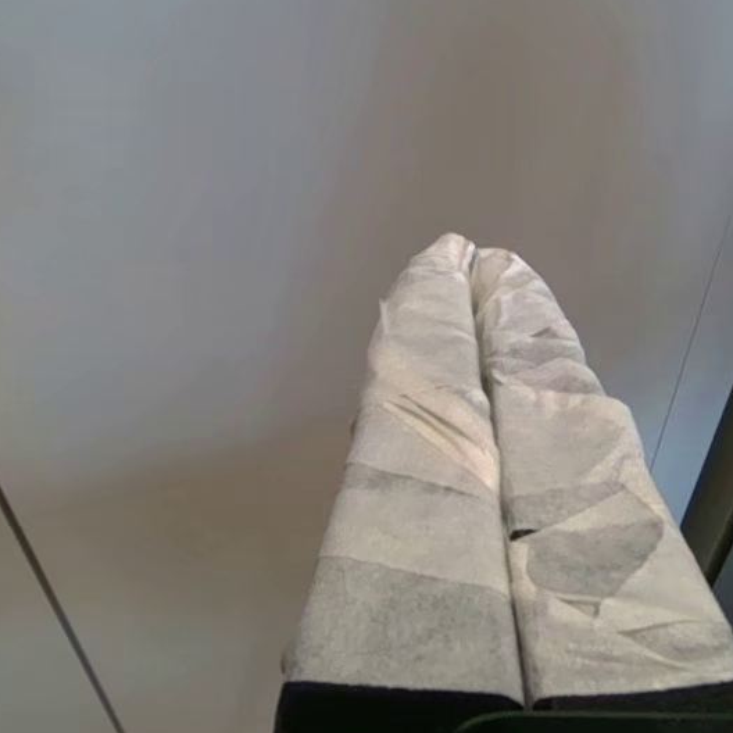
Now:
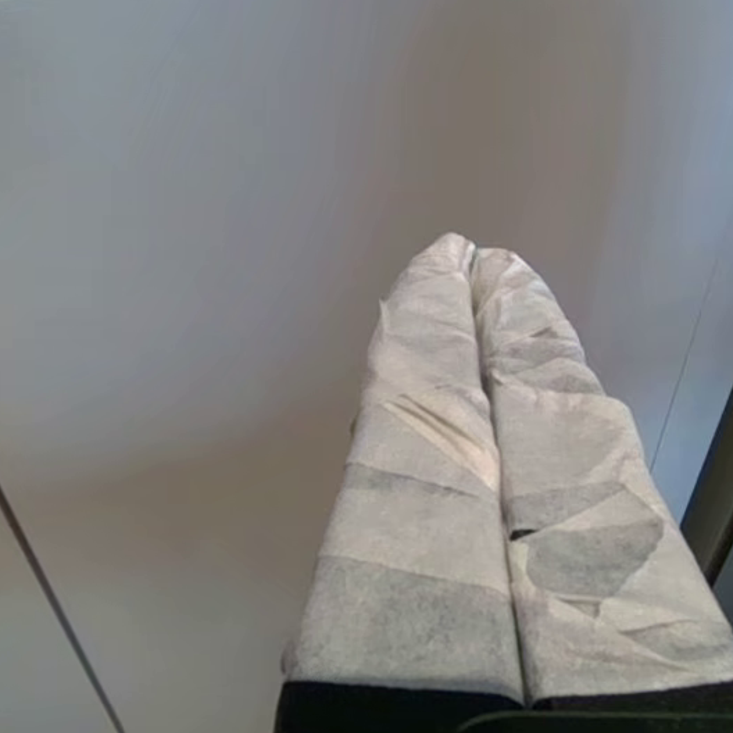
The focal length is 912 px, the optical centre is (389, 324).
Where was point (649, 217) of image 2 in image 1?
[682, 71]
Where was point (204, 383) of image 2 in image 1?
[171, 234]
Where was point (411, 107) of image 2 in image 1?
out of view
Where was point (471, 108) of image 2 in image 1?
out of view
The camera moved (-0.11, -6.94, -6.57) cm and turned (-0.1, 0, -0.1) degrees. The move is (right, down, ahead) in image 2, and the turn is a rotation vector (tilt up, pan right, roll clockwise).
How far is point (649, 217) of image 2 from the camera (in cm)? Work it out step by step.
Match in image 1: (682, 71)
Lens distortion: small
Without the rotation = (682, 71) rotated by (0.1, 0, 0.1) degrees = (683, 70)
Shift in y = 70 - 217 = -147 px
Pixels from centre = 70 - 324 = -254 px
Depth = (focal length × move down - pixels from centre × move ahead) / shift = (912 × (-6.94) - (-254) × (-6.57)) / (-147) = (-6329.28 - 1668.78) / (-147) = -7998.06 / (-147) = 54.4 cm
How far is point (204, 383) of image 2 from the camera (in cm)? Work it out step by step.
Match in image 1: (171, 234)
Lens distortion: small
Without the rotation = (171, 234) rotated by (0.1, 0, 0.1) degrees = (171, 232)
Shift in y = 232 - 383 = -151 px
Pixels from centre = 232 - 324 = -92 px
Depth = (focal length × move down - pixels from centre × move ahead) / shift = (912 × (-6.94) - (-92) × (-6.57)) / (-151) = (-6329.28 - 604.44) / (-151) = -6933.72 / (-151) = 45.9 cm
